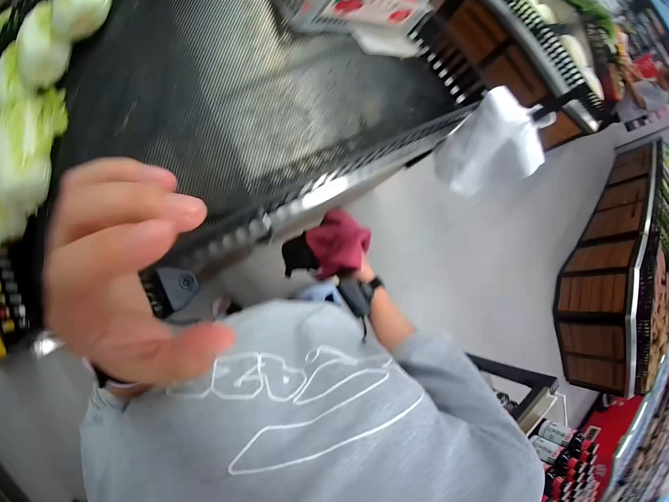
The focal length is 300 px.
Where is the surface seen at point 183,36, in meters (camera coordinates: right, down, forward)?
(-0.290, -0.420, 0.416)

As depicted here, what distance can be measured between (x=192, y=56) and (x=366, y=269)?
1.737 feet

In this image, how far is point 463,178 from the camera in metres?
0.672

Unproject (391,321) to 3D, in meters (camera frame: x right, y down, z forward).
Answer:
(0.092, 0.114, 0.468)

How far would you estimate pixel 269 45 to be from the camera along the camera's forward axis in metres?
0.490

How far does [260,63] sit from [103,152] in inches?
13.90

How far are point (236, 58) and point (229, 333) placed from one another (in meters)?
0.502

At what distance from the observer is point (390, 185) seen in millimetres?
1440

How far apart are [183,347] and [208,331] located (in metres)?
0.043

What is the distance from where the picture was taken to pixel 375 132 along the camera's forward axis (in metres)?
0.639

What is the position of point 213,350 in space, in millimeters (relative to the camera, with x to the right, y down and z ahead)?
(-129, 111, 294)

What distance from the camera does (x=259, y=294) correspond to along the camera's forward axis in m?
1.315

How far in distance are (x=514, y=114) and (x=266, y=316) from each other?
2.073 feet

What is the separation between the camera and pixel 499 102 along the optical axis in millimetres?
530

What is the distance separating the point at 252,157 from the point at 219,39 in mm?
262

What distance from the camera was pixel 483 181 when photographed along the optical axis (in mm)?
660

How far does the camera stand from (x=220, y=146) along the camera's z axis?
1.673 feet

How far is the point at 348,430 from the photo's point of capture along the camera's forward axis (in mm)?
200
